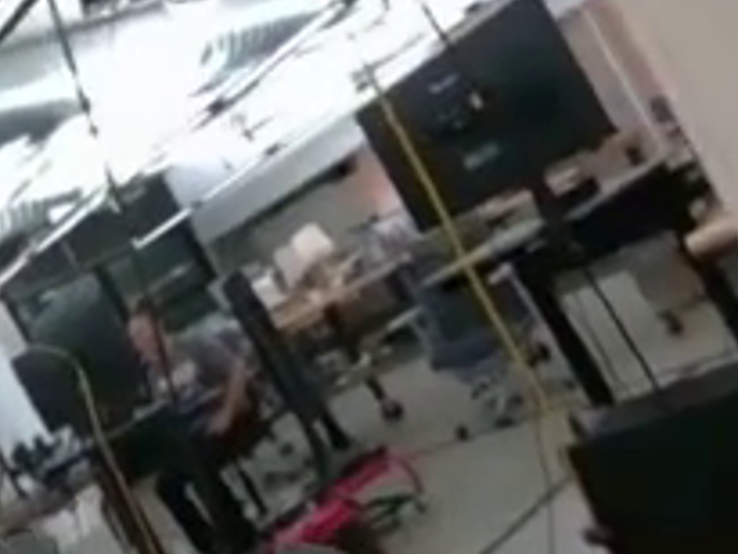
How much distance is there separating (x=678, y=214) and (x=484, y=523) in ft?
3.973

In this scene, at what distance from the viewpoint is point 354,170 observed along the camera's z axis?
4.831m

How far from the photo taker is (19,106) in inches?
190.09

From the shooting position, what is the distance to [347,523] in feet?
13.346

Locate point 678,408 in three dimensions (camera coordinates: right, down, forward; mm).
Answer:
(559, 254, 2396)

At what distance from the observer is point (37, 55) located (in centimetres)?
488.8

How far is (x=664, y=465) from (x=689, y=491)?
6.4 centimetres

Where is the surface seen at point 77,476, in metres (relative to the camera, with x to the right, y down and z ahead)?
(-1.143, 0.787, 4.481)

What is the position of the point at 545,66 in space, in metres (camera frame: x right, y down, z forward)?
(0.419, -0.529, 3.240)

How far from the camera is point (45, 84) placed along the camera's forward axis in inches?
191.54

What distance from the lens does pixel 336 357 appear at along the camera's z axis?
4688 millimetres

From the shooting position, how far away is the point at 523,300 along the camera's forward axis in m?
3.447

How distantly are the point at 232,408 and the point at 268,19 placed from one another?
5.191 feet

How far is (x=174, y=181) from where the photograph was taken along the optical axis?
478.0 centimetres

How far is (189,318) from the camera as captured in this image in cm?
472.9
